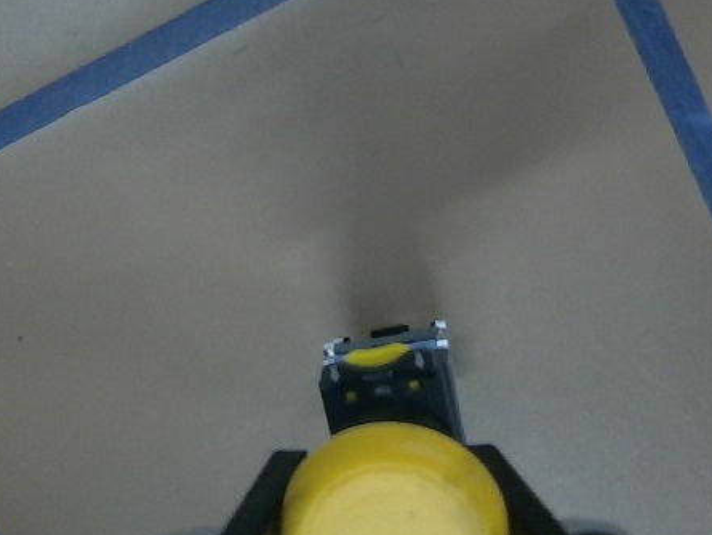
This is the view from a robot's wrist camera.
Next: the surface at (661,277) or the yellow cap near (402,524), which is closer to the camera?
Answer: yellow cap near (402,524)
Need the closer of the surface at (404,391) and the surface at (592,338) to the camera.
Answer: surface at (404,391)
At what distance from the camera does the surface at (644,449) appear in centimetres?
Answer: 21.5
If I'm looking through this camera, how far away is the surface at (261,346) in centimetres?
Answer: 22.0
Report the depth value at the surface at (672,396). Measure in centimetres.
Answer: 21.1
Can you measure the yellow cap near (402,524) to the surface at (578,98) in centimetres?
Answer: 12.1
How far away from the viewer does the surface at (578,98) sit in centimetres?
Answer: 19.9
Now find how far the surface at (672,396) is from the surface at (261,346). Measure in centimetres.
Answer: 11.6
